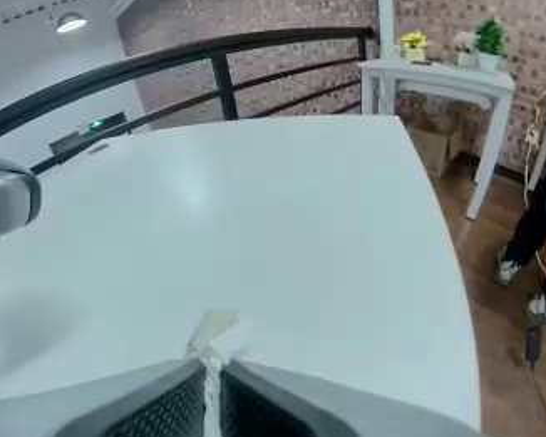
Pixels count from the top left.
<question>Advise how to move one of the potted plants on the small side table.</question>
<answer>Grip it by the pot and keep it upright so the plant isn't crushed or tipped.</answer>
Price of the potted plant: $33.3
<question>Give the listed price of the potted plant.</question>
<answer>$33.3</answer>
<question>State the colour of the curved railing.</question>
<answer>Black</answer>
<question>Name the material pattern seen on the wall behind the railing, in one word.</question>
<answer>Brick</answer>
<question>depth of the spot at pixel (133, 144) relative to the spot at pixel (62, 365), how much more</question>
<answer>Around 16.2 inches deeper.</answer>
